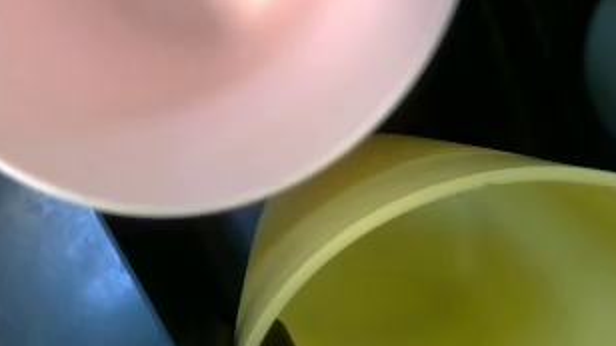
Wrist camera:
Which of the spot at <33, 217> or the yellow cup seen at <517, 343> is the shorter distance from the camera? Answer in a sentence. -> Of the spot at <33, 217> and the yellow cup seen at <517, 343>, nearest the camera position is the yellow cup seen at <517, 343>.
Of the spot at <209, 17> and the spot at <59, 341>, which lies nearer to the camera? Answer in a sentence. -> Out of the spot at <209, 17> and the spot at <59, 341>, closest to the camera is the spot at <209, 17>.
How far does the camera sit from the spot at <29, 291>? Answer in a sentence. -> The photo places the spot at <29, 291> at a depth of 17.4 cm.
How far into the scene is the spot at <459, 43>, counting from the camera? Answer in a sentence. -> From the lens, the spot at <459, 43> is about 16.4 cm away.
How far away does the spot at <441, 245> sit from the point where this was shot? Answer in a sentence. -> The photo places the spot at <441, 245> at a depth of 15.5 cm.
